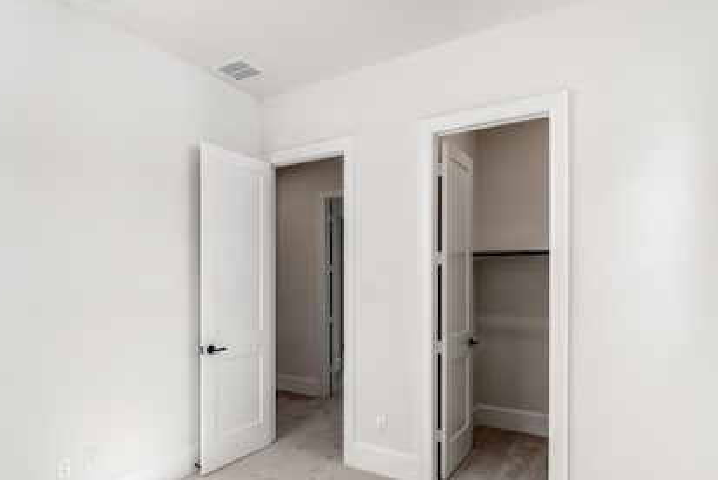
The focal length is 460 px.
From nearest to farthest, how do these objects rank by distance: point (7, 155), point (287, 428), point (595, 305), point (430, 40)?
1. point (7, 155)
2. point (595, 305)
3. point (430, 40)
4. point (287, 428)

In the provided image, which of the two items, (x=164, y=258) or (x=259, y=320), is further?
(x=259, y=320)

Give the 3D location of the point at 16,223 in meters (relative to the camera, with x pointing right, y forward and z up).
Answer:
(-1.71, 2.13, 0.08)

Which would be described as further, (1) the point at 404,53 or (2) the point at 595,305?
(1) the point at 404,53

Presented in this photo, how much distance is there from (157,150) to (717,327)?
3.20 metres

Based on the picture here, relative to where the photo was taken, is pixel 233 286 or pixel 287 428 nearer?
pixel 233 286

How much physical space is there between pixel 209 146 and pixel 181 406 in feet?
5.84

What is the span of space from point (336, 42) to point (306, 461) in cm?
288

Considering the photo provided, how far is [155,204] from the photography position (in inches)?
113

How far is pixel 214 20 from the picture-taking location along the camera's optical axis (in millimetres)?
2726

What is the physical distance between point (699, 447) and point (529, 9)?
2.43m

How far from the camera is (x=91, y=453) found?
2.34m

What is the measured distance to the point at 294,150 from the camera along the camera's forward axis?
3.67 meters

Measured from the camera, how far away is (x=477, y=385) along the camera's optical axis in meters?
4.33

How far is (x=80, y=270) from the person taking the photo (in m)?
2.40

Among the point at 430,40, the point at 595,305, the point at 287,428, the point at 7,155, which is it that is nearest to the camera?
the point at 7,155

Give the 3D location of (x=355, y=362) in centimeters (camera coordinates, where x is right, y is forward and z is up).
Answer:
(-4, 326, -89)

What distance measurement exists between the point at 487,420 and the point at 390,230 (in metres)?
2.21

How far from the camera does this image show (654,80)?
8.44ft

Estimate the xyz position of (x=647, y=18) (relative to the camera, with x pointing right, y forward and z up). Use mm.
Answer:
(1416, 2618, 1087)

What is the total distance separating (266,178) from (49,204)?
1.67m

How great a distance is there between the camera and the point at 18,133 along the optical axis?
2.18 metres

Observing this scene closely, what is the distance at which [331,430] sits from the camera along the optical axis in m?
3.93
